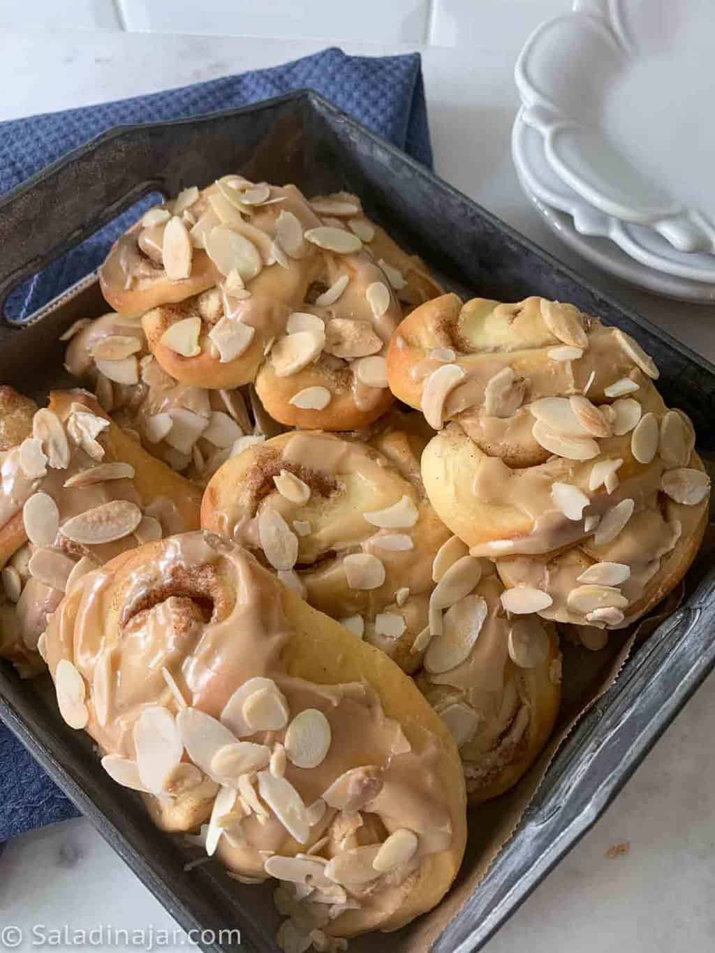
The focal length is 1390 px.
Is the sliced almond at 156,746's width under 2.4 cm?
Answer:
Yep
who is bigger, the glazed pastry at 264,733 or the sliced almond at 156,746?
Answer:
The glazed pastry
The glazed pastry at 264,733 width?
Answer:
6.2 cm
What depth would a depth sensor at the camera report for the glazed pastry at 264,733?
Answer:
32.8 cm
